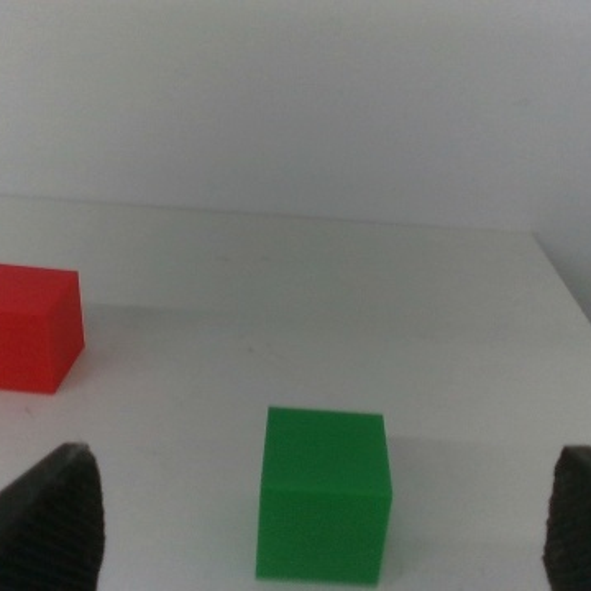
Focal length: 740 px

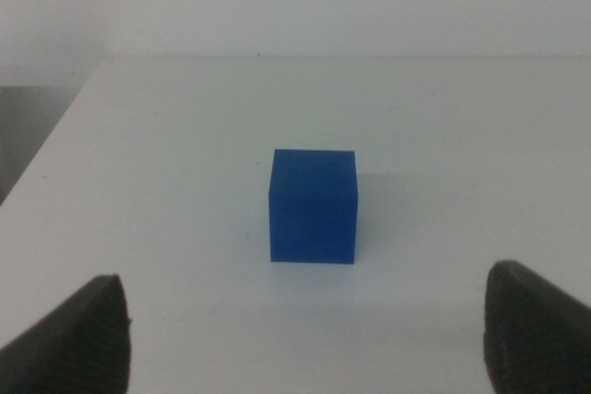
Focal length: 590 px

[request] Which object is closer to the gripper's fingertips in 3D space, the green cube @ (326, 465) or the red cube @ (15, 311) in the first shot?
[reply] the green cube
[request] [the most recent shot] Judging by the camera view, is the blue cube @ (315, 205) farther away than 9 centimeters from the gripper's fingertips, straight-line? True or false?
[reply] true
